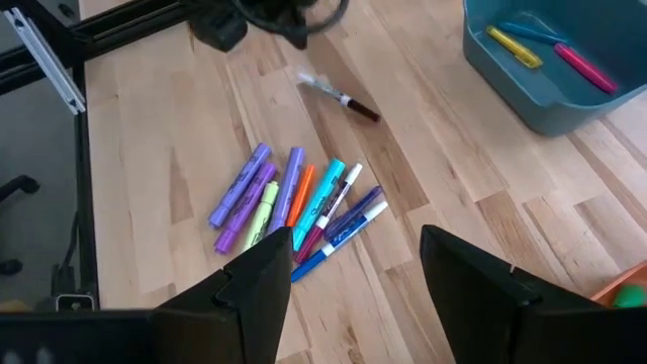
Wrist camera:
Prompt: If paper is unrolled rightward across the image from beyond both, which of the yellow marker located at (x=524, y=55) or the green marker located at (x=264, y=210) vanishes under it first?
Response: the green marker

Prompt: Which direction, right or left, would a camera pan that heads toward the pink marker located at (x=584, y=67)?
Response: right

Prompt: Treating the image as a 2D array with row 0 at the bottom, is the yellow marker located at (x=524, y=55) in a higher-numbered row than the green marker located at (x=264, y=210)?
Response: yes

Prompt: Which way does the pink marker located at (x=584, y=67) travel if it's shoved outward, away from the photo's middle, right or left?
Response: right

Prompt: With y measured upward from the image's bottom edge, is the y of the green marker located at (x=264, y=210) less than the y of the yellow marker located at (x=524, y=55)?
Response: yes

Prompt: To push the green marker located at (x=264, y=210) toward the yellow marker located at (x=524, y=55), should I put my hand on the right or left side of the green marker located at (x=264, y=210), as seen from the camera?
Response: left

